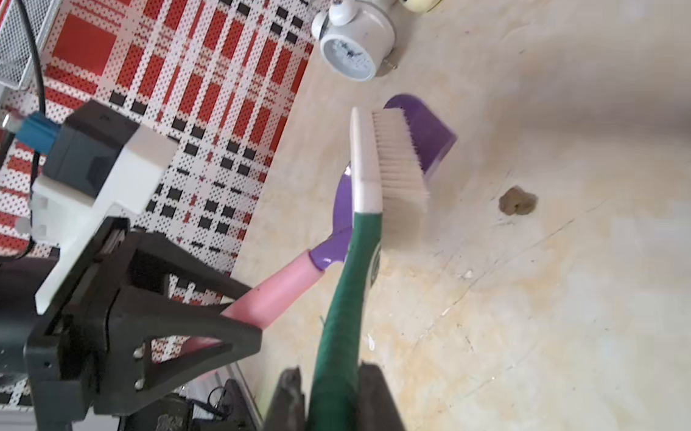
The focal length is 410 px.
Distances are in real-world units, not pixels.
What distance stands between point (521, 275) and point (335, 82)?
0.414m

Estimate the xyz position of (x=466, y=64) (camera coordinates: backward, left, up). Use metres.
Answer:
(-0.379, -0.113, 0.134)

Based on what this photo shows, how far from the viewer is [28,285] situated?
0.684ft

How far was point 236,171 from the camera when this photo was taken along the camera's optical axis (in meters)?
0.756

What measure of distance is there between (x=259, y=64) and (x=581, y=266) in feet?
2.097

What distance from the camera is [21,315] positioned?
0.665 feet

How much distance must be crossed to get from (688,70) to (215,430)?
20.66 inches

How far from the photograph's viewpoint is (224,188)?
0.753m

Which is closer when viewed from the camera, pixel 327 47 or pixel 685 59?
pixel 685 59

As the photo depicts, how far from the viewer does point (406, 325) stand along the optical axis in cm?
35.5

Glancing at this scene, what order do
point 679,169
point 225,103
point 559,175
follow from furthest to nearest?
point 225,103, point 559,175, point 679,169

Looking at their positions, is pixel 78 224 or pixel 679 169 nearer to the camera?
pixel 78 224

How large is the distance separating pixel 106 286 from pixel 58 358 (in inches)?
1.42

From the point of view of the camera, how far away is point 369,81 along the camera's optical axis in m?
0.515

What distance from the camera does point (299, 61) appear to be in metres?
0.775

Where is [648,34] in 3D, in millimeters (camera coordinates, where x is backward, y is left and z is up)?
(-252, -188, 106)

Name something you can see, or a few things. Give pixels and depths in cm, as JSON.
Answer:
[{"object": "brush", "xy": [396, 164], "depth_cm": 17.2}]

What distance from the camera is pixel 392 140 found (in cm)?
18.6
